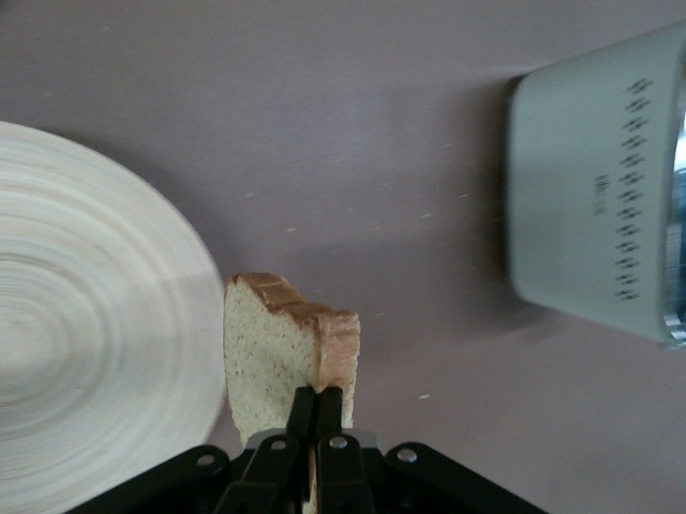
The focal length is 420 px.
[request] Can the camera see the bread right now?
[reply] yes
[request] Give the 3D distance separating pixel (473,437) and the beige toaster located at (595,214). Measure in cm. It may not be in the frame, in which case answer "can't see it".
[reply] 29.3
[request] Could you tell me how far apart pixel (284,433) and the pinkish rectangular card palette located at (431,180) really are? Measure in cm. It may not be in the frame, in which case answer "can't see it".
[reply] can't see it
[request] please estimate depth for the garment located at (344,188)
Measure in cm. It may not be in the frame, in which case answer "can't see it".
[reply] can't see it
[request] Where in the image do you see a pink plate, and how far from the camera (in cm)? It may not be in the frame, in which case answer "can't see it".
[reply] can't see it
